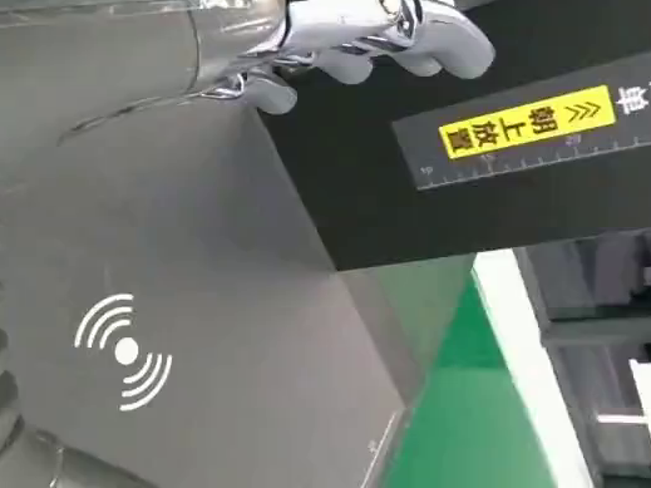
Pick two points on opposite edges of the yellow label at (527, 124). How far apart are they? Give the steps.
Actual span ~ 8.8 cm
Opposite edges: (443, 145), (612, 103)
Span in pixels = sqrt((612 - 443)**2 + (145 - 103)**2) = 174 px
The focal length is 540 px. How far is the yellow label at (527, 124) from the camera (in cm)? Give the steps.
Depth = focal length * actual span / span in pixels = 540 * 8.8 / 174 = 27.3 cm
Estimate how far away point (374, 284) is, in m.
0.437
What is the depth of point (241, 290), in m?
0.311
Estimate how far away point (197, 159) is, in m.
0.303
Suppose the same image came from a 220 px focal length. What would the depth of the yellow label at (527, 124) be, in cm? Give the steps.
Depth = focal length * actual span / span in pixels = 220 * 8.8 / 174 = 11.1 cm
